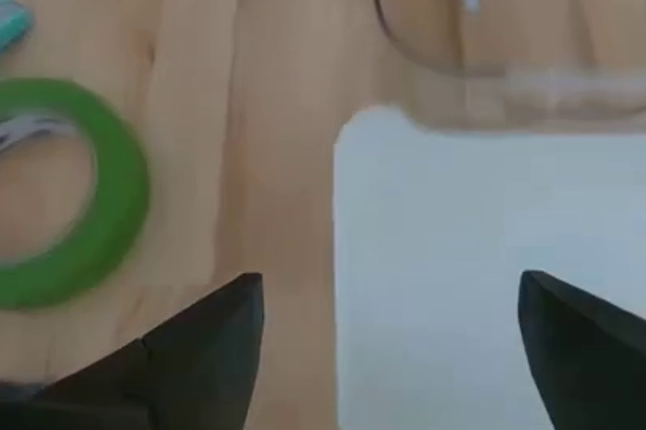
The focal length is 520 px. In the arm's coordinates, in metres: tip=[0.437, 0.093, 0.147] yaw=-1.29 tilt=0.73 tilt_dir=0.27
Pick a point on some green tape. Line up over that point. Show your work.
Green tape: at (34, 282)
Spot straight below the gripper: (366, 358)
Error right in the picture ~ -0.156 m
Error up in the picture ~ 0.030 m
Picture right, in the arm's axes = (cos(yaw), sin(yaw)) = (cos(-1.29), sin(-1.29)) = (0.277, -0.961)
Picture up, in the arm's axes = (-sin(yaw), cos(yaw)) = (0.961, 0.277)
Move = error right * picture right + error up * picture up = -0.156 * (0.277, -0.961) + 0.030 * (0.961, 0.277) = (-0.014, 0.158) m
Goal = tip + move = (0.437, 0.093) + (-0.014, 0.158) = (0.423, 0.251) m
Distance to move = sqrt((-0.014)**2 + 0.158**2) = 0.159 m
Lined up before the move (within 0.02 m)? 0.159 >= 0.02, so no
